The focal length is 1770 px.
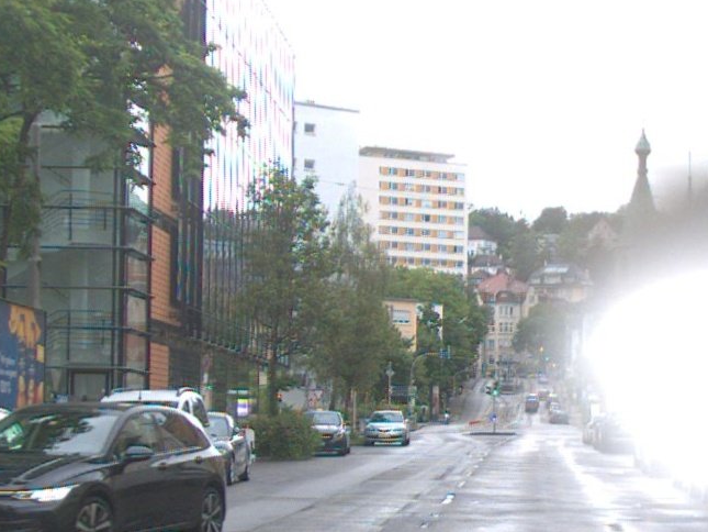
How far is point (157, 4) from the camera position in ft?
110

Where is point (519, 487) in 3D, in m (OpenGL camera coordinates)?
(3.02, -3.85, -32.18)

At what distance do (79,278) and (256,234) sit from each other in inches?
266

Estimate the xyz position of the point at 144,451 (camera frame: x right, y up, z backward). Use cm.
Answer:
(-198, -168, -1715)

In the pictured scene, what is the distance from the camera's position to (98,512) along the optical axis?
54.8 feet

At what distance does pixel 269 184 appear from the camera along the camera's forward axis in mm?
56346

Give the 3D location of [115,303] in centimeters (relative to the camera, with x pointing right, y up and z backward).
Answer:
(-690, -110, -5309)

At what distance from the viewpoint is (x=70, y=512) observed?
1615cm

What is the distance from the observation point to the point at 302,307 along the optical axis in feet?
186

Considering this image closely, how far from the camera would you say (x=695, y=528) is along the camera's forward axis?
73.6 feet

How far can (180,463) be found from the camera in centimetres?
1818

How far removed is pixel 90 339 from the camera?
5301cm

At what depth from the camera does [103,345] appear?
174 ft

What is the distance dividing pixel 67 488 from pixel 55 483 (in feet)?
0.41
